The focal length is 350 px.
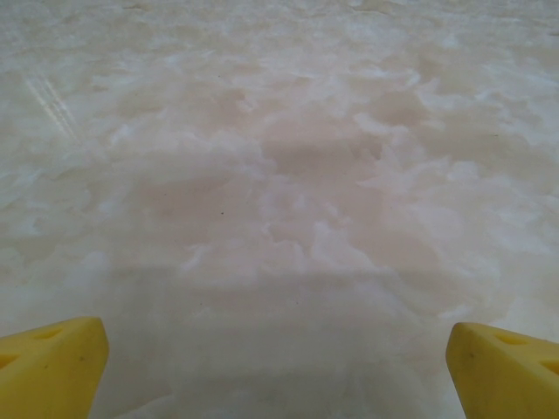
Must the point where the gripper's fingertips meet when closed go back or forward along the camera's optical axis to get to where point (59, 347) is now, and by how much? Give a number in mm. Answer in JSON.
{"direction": "back", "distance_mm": 18}

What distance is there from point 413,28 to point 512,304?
23.5 cm

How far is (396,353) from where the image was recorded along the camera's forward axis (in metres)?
0.14

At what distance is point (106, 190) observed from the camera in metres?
0.19

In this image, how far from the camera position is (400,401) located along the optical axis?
0.13m

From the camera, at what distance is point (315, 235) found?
16.9cm

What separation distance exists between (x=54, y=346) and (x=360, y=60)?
25.7 cm

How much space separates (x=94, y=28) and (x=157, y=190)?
0.672ft

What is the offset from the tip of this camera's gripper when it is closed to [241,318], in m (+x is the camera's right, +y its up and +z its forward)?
(-0.014, -0.011, 0.052)

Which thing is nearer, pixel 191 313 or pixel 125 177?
pixel 191 313

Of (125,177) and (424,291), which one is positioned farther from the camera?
(125,177)

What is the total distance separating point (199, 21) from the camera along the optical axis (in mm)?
297

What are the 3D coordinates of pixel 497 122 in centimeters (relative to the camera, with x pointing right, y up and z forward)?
(14.1, 5.6, 21.4)

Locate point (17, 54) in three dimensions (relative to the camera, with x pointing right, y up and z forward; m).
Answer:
(-0.206, 0.127, 0.273)

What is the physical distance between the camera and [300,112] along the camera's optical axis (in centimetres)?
22.3

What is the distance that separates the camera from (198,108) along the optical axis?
0.747ft

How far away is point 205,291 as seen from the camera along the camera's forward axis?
0.15 meters

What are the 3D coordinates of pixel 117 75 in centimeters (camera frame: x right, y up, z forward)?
(-11.6, 10.2, 25.3)

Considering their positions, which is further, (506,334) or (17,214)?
(17,214)

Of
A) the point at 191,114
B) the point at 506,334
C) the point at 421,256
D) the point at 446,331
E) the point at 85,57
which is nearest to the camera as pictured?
the point at 506,334

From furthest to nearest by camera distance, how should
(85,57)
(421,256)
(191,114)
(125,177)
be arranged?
(85,57), (191,114), (125,177), (421,256)

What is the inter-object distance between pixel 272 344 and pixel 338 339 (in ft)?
0.09

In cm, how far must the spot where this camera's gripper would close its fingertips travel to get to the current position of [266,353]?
4.9

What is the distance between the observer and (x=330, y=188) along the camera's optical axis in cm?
18.5

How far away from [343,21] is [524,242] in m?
0.23

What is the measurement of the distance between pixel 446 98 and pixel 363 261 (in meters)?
0.14

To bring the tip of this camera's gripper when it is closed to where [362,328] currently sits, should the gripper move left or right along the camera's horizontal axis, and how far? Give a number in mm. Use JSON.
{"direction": "right", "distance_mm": 36}
